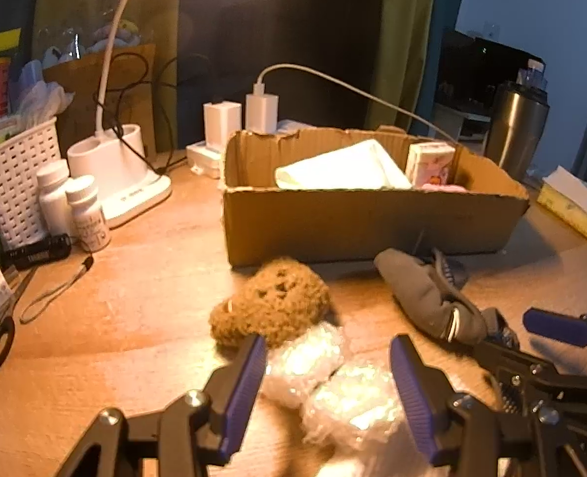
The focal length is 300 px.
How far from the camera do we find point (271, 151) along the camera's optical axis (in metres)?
0.289

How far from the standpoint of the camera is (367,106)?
974 millimetres

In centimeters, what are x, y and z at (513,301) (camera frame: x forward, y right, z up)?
(19.9, 18.2, -5.0)

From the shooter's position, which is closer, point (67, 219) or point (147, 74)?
point (67, 219)

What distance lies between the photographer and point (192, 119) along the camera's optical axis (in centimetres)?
59.1

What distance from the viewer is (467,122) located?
1027 mm

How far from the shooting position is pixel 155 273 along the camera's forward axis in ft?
0.703

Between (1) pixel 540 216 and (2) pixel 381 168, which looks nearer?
(2) pixel 381 168

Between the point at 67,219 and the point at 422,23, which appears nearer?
the point at 67,219

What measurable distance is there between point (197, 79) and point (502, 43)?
6.154ft

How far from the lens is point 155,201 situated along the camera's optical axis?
0.292 meters

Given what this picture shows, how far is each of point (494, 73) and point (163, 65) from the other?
174.0 cm

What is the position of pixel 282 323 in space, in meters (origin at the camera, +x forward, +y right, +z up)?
(0.150, -0.006, -0.043)

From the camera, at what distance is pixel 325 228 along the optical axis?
8.02 inches

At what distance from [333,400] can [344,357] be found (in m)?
0.029

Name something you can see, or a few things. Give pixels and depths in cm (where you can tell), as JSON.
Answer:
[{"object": "flashlight", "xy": [37, 254]}, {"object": "cardboard box", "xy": [367, 224], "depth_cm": 20.5}, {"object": "clear bubble-wrap wad", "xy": [332, 387]}, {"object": "small pink packet", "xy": [429, 163], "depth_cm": 27.1}, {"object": "white cloth", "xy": [342, 170], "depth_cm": 26.1}]

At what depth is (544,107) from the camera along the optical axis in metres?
0.286

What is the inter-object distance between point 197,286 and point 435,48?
1.098 m
